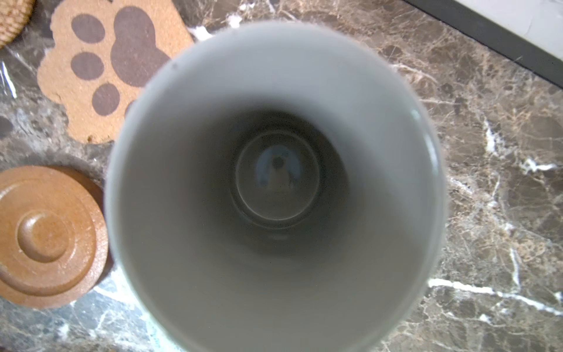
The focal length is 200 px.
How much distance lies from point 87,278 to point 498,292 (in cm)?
35.9

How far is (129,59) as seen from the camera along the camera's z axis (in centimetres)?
15.2

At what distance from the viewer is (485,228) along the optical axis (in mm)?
176

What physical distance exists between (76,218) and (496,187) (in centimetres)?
35.5

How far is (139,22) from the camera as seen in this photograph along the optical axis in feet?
0.493

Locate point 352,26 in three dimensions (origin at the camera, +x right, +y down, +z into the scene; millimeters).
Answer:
(58, -113, 161)

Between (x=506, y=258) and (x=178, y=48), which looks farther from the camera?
(x=506, y=258)

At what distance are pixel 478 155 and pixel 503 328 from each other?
0.507 feet

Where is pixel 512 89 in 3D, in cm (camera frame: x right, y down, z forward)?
(19.8, -6.9, 16.8)

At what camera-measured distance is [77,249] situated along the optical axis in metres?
0.160

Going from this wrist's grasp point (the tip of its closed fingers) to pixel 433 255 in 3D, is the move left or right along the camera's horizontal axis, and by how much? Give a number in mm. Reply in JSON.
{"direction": "right", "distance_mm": 38}

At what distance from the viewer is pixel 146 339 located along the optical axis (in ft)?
0.577

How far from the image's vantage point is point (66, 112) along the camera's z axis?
0.154 meters

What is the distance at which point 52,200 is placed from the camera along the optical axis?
0.513ft

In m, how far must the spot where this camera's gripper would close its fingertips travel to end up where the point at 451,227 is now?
0.173

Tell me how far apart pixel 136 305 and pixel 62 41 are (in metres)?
0.207

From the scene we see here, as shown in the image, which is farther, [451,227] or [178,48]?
[451,227]

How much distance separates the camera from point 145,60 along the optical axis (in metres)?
0.152

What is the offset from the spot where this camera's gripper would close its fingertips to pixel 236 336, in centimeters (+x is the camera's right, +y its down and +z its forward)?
(-1.1, -0.9, -4.1)

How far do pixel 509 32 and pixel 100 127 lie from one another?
0.350 meters

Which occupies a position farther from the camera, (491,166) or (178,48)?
(491,166)

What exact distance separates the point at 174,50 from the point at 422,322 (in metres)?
0.305

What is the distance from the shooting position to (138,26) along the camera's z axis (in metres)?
0.150

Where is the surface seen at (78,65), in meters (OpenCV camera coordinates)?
(-0.156, -0.079, 0.152)

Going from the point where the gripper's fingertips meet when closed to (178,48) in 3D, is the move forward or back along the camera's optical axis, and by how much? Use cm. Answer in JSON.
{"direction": "forward", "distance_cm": 5.8}
